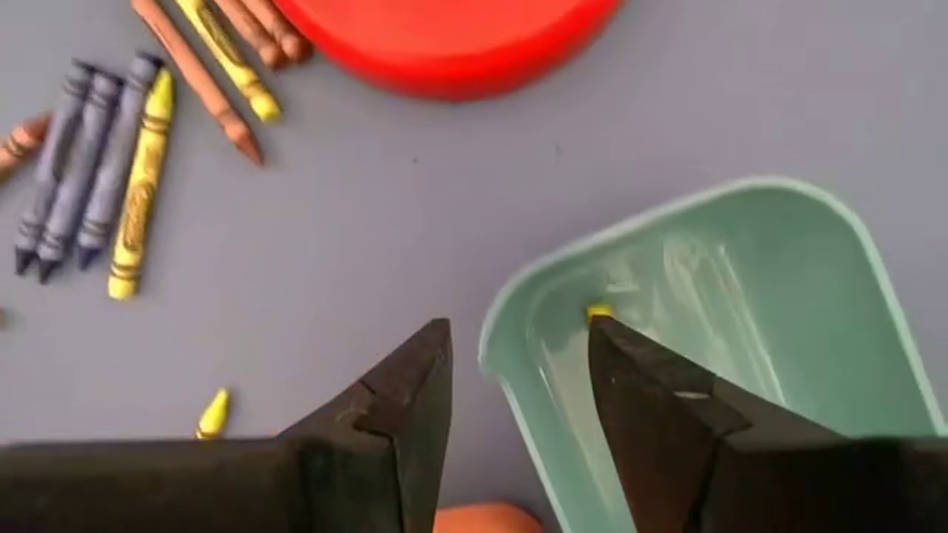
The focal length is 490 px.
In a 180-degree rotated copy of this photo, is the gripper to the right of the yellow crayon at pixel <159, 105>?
no
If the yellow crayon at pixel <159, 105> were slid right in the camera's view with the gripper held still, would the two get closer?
yes
